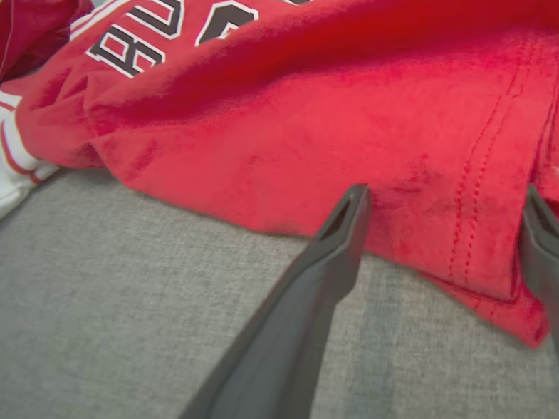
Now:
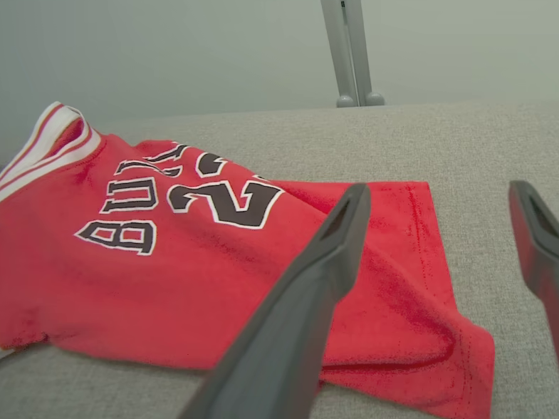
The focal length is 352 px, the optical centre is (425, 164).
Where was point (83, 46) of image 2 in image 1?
out of view
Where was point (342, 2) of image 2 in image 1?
out of view
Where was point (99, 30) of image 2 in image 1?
out of view
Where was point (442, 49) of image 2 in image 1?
out of view
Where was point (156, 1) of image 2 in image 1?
out of view
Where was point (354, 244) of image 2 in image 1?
on the gripper
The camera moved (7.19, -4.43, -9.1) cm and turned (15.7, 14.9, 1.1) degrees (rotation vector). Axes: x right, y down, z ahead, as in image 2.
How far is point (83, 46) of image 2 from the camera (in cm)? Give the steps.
Match in image 1: out of view, so can't triangulate
Estimated depth ≈ 59.7 cm
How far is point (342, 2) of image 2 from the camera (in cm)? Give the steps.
Match in image 1: out of view, so can't triangulate
Estimated depth ≈ 57.1 cm
